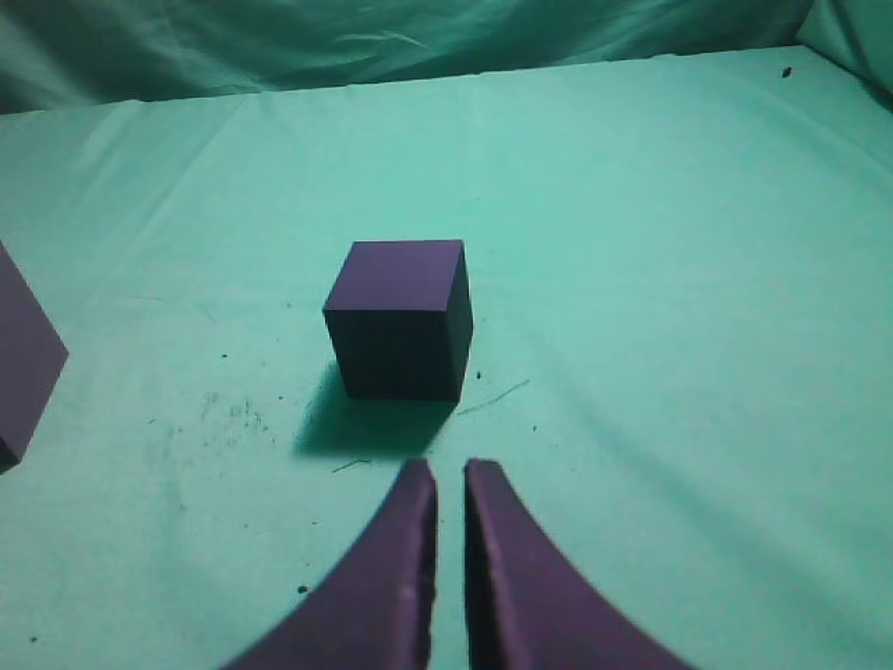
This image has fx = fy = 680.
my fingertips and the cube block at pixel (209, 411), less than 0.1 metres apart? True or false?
False.
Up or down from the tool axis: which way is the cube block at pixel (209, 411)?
Down.
